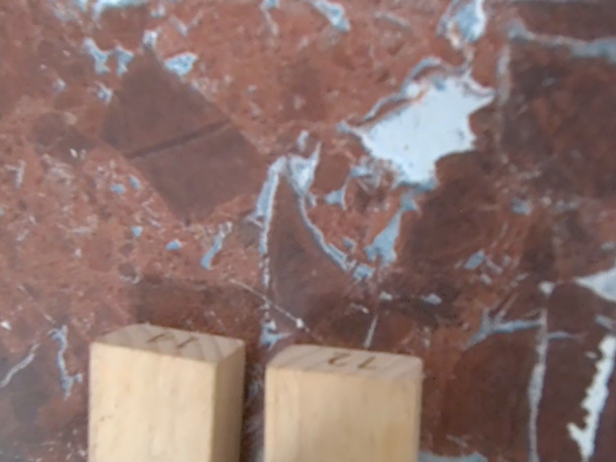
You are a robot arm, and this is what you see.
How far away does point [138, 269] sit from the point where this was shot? 11.0 cm
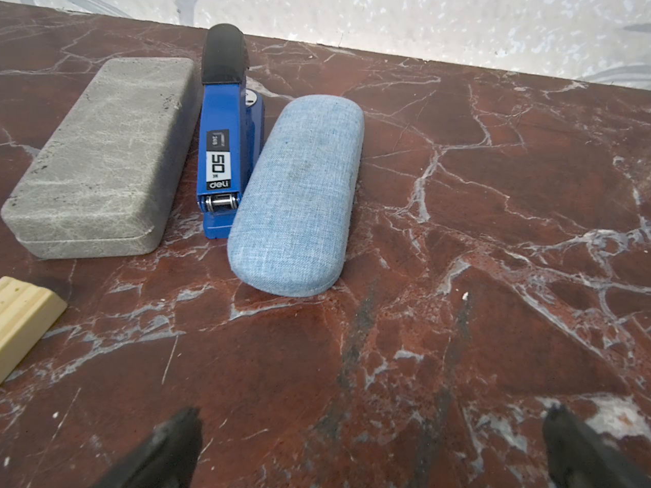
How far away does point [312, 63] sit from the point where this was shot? 35.4 cm
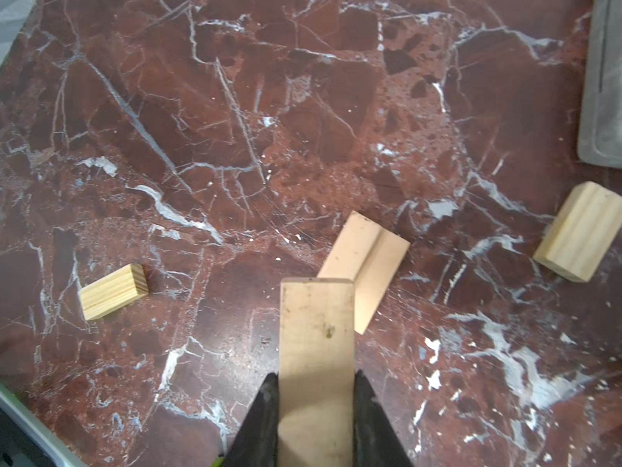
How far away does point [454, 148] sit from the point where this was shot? 21.8 cm
